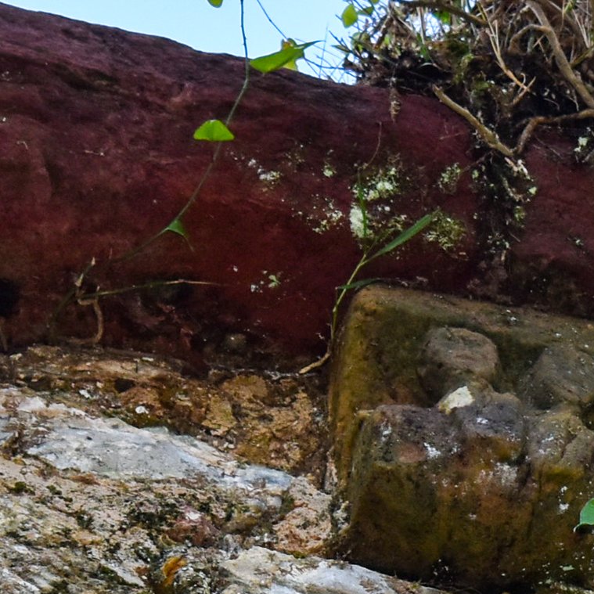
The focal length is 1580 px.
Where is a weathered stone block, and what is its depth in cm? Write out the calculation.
Pixel: (469, 435)
Edges: (437, 297), (502, 587)
Apparent size = sqrt((502 - 437)^2 + (587 - 297)^2) = 297 px
Physical size ≈ 25.8 cm
Depth = focal length * physical size / apparent size = 1580 * 25.8 / 297 = 137.3 cm
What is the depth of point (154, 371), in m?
1.487
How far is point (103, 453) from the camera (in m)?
1.359
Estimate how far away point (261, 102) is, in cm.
155.1
